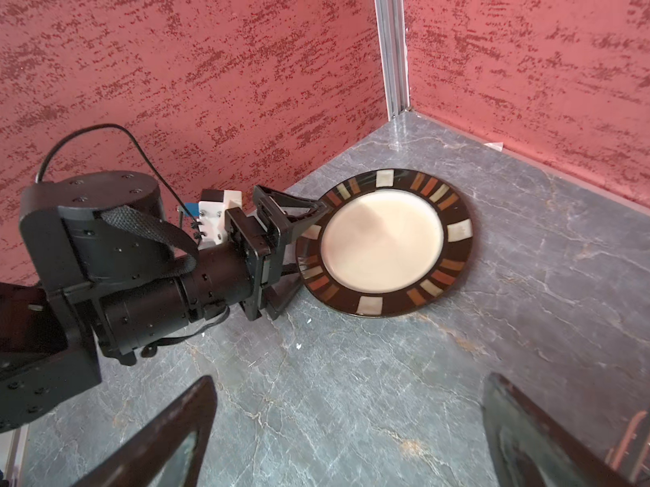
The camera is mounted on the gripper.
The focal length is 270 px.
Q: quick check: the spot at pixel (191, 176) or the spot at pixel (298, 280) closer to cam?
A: spot at pixel (298, 280)
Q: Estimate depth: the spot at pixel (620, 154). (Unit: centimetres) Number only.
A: 29.4
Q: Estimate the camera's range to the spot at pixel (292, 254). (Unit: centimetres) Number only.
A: 39.6
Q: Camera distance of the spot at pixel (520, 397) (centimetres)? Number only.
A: 7.8
